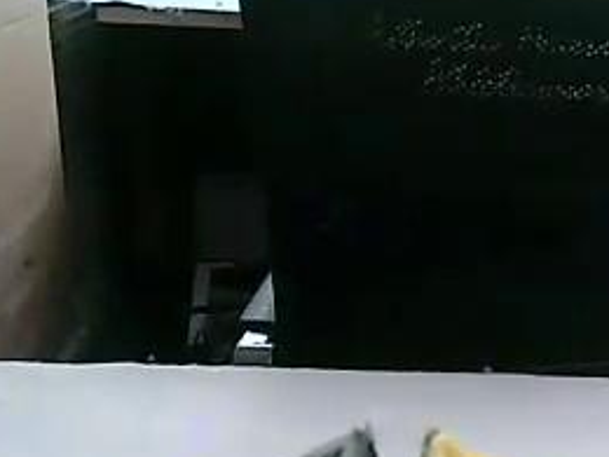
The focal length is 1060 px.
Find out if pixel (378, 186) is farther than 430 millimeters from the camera Yes.
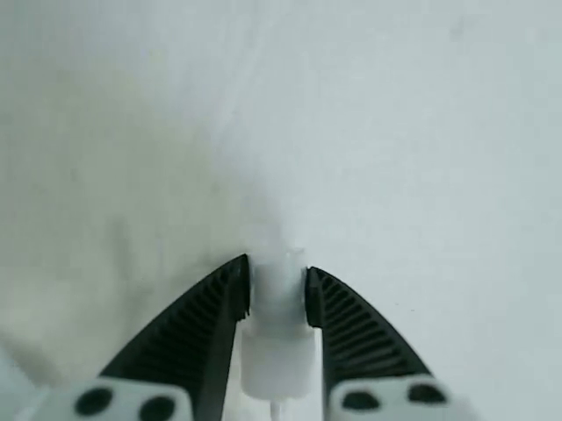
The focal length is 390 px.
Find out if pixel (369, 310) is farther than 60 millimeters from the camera Yes.
